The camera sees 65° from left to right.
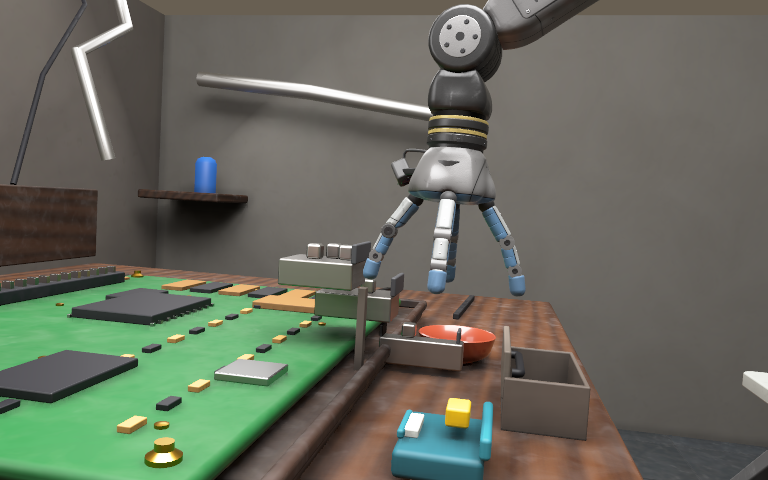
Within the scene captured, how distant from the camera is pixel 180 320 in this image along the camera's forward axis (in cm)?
90.6

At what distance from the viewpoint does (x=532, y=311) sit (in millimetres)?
1464

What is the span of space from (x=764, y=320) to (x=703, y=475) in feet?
2.508

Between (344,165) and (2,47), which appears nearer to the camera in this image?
(2,47)

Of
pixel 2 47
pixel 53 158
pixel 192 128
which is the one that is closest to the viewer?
pixel 2 47

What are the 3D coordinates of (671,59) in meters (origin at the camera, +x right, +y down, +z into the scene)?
(1.254, -0.788, 2.637)

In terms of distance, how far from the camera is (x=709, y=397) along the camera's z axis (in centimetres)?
267.3

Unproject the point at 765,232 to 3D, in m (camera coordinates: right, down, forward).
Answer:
(1.640, -0.032, 2.599)

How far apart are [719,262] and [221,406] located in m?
2.640

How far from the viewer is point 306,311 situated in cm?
102.2

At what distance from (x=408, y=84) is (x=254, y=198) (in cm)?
94.6

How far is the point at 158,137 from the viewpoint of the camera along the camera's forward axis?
310.0 cm

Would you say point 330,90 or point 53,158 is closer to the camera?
point 53,158

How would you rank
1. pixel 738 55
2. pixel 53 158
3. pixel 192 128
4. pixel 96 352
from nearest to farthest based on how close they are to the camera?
pixel 96 352, pixel 53 158, pixel 738 55, pixel 192 128

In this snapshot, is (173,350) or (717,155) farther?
(717,155)

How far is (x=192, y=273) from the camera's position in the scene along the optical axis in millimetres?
1783

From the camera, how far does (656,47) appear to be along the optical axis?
2.646 m

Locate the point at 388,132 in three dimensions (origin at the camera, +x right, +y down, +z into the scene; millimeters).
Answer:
(22, -514, 2889)

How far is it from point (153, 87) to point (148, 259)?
867 mm

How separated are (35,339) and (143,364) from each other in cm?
18.3

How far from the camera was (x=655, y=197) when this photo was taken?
2.676m

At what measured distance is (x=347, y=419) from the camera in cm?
66.4

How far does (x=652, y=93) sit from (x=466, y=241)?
104.3cm
